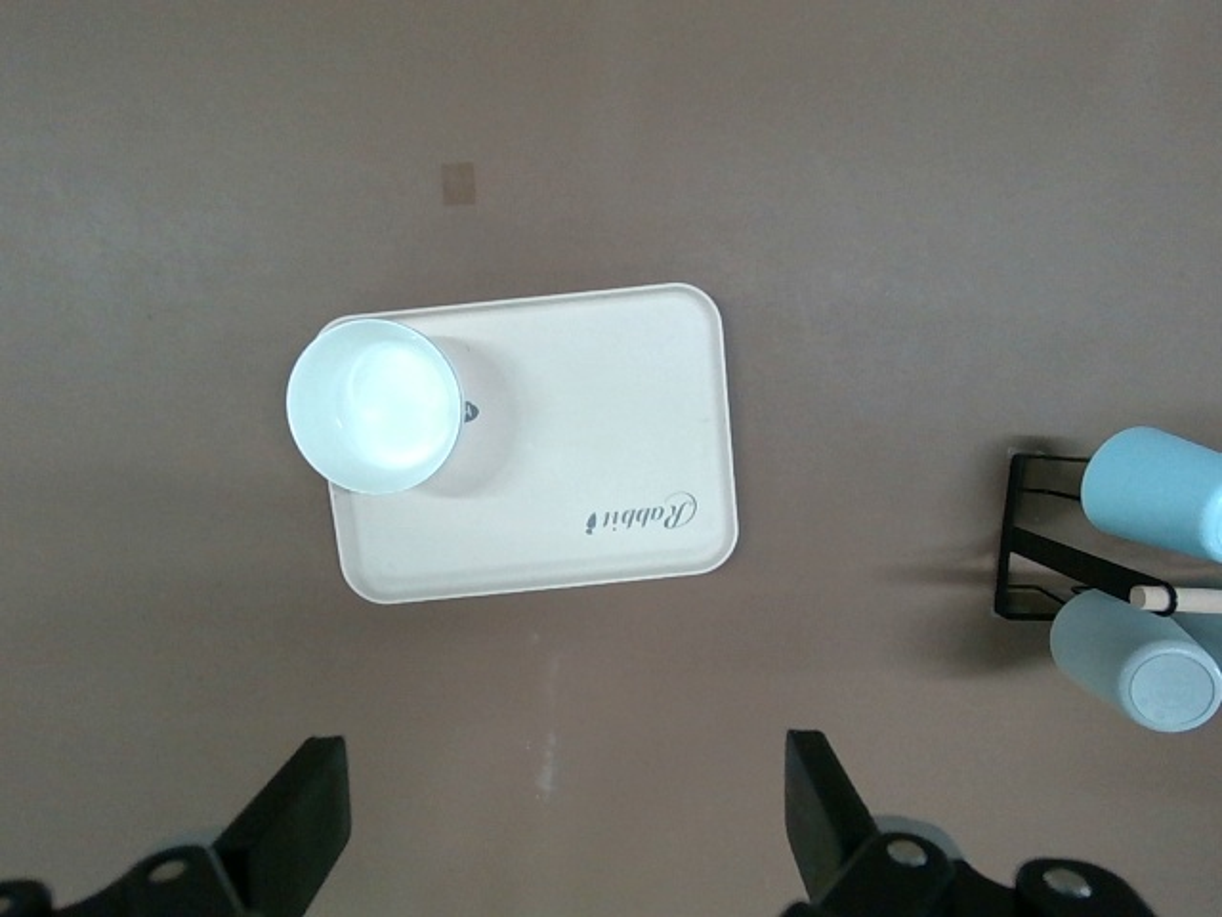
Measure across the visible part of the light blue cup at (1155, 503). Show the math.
Real size ≈ 6.8 cm
Edge pixels: (1146, 543), (1173, 436)
Size in pixels = sqrt((1173 - 1146)^2 + (543 - 436)^2) = 110 px
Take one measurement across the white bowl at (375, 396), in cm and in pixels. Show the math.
Real size ≈ 12.1 cm
Edge pixels: (375, 319), (375, 493)
Size in pixels = 493 - 319 = 174 px
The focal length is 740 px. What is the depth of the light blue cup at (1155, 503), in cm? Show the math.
Distance = focal length * real size / size in pixels = 740 * 6.8 / 110 = 45.7 cm
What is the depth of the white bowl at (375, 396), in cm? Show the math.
Distance = focal length * real size / size in pixels = 740 * 12.1 / 174 = 51.5 cm
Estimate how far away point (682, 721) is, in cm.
59.4
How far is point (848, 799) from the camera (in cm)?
12.1
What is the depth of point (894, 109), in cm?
53.6
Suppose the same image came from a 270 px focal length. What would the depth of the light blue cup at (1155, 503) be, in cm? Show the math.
Distance = focal length * real size / size in pixels = 270 * 6.8 / 110 = 16.7 cm
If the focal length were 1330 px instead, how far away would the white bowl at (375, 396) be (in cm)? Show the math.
Distance = focal length * real size / size in pixels = 1330 * 12.1 / 174 = 92.5 cm
